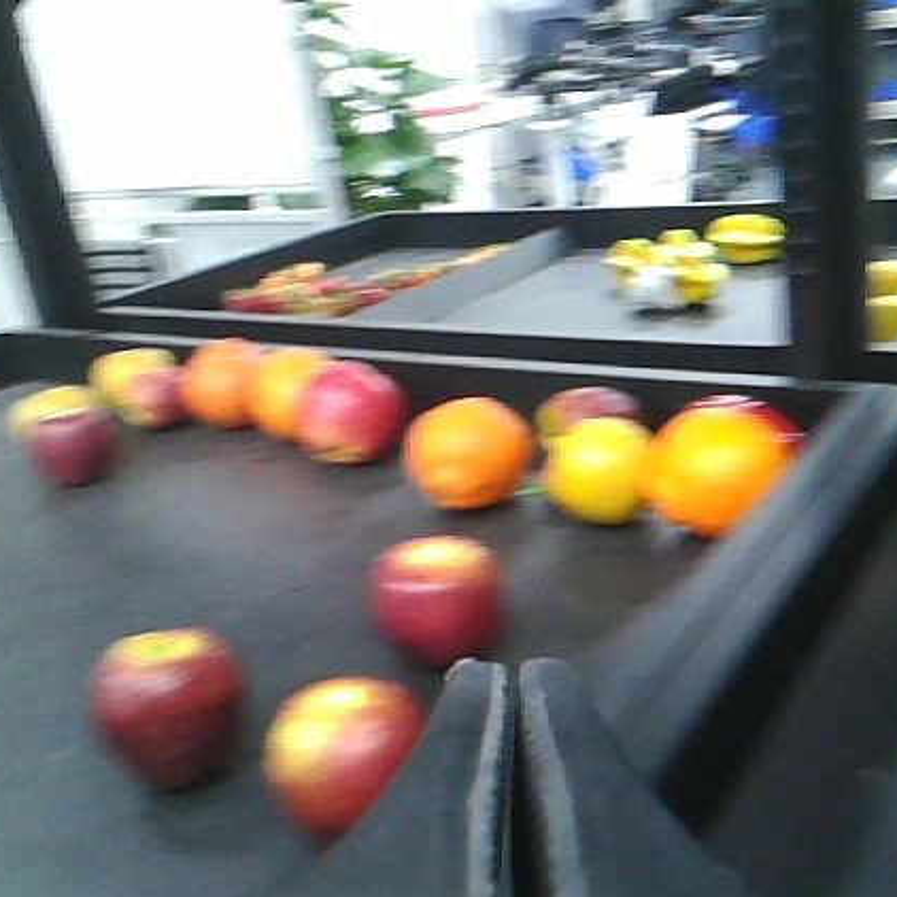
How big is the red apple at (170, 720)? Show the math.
Real size ≈ 8.2 cm
Edges: (161, 632), (178, 787)
Size in pixels = √((178 - 161)² + (787 - 632)²) = 156 px
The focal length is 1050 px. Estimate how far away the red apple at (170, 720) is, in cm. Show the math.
Depth = focal length · real size / size in pixels = 1050 · 8.2 / 156 = 55.2 cm
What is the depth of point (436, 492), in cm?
86.4
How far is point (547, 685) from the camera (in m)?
0.11
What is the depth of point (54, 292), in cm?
145.3
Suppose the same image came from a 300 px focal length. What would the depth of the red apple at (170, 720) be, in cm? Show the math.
Depth = focal length · real size / size in pixels = 300 · 8.2 / 156 = 15.8 cm
